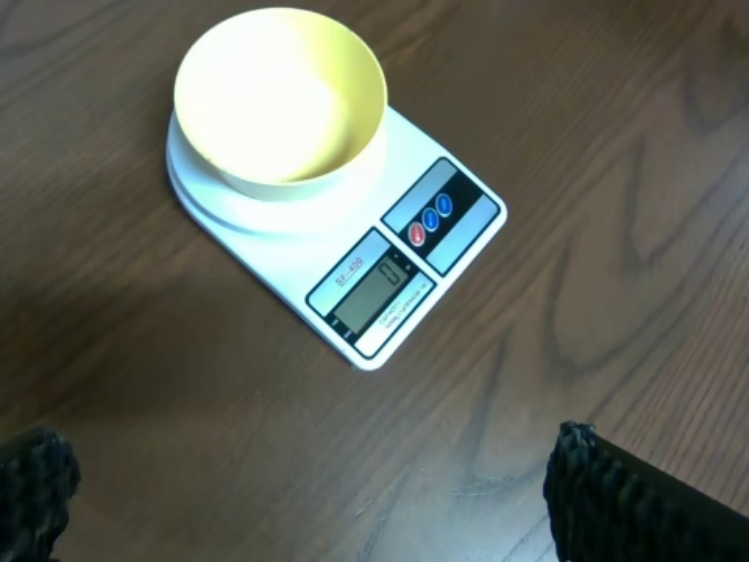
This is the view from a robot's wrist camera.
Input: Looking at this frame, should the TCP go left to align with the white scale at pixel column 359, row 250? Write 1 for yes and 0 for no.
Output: 0
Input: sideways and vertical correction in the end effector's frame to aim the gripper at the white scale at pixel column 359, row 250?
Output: 2.7 centimeters to the right, then 5.2 centimeters down
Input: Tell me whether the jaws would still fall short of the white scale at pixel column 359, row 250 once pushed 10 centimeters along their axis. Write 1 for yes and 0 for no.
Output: 1
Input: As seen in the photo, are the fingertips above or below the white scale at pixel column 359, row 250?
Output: below
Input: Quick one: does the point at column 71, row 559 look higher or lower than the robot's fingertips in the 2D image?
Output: lower
